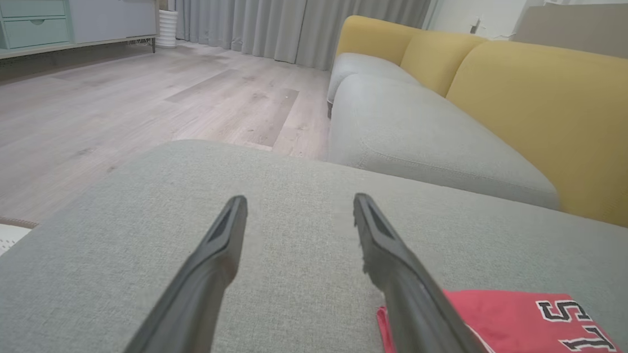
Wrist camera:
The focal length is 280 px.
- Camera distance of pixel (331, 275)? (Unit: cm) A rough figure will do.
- Around 26 centimeters.
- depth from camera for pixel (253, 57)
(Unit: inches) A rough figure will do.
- Roughly 139 inches.
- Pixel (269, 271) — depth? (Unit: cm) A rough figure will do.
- Close to 25 centimeters.
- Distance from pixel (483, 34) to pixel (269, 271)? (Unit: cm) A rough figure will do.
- Roughly 237 centimeters in a straight line.
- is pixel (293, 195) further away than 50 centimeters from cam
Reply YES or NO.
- NO.
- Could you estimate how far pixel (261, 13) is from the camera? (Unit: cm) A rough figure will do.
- I'd say 339 centimeters.
